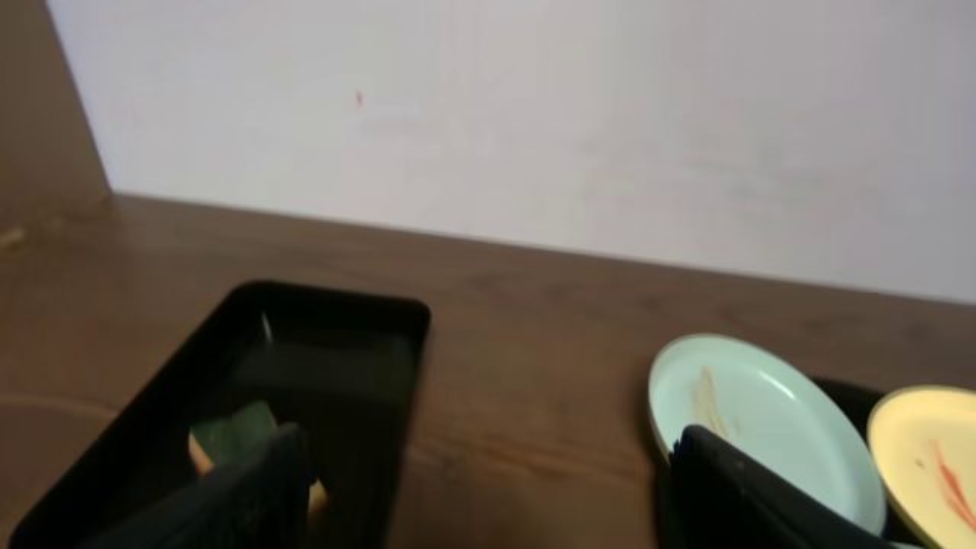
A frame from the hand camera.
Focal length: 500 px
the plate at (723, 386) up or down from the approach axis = down
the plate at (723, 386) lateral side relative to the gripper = right
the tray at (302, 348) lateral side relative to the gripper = left
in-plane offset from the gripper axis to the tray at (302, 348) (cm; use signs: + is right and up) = (-17.3, -18.7)
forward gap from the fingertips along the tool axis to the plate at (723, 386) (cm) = 27.5
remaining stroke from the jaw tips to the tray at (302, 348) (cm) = 30.5
